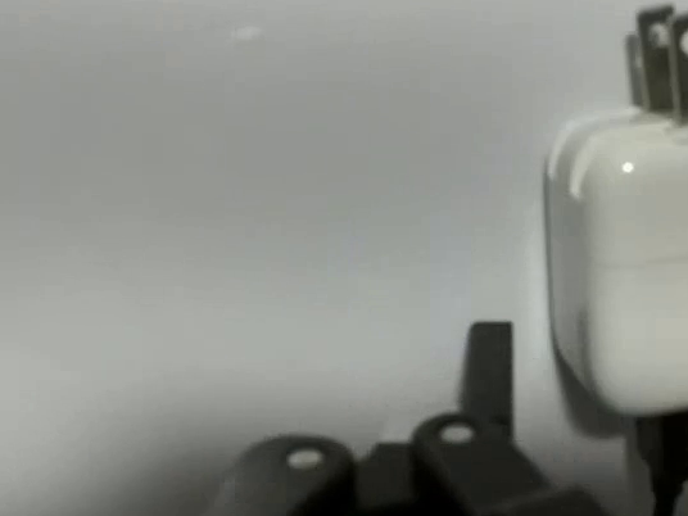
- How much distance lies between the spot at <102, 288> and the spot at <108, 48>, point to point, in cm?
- approximately 4 centimetres
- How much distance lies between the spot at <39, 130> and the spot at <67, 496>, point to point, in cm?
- approximately 6 centimetres
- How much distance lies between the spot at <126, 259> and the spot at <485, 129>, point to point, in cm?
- approximately 6 centimetres
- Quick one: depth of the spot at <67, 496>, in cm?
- approximately 17 centimetres
